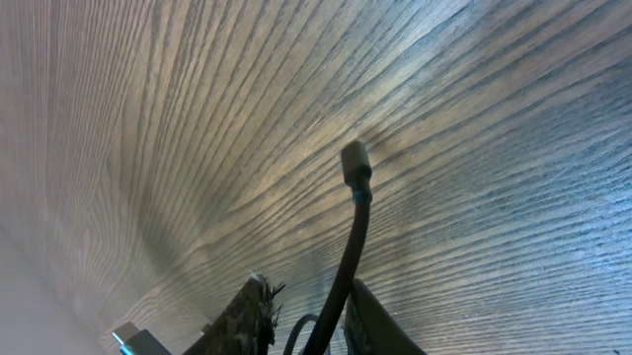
Need depth of the surface at (26,46) from the camera.

29.6 centimetres

The surface at (184,274) vs the surface at (183,170), which is nearer the lens?

The surface at (183,170)

Which is further off, the surface at (55,217) or the surface at (602,303)?

The surface at (55,217)

Along the viewing direction, how far away is the surface at (20,213)?

60.7 centimetres

Checking: how far is the surface at (576,277) from my camera right now?

13.1 centimetres

How far are the surface at (576,277) and the surface at (184,274) from each other?

31.9 centimetres

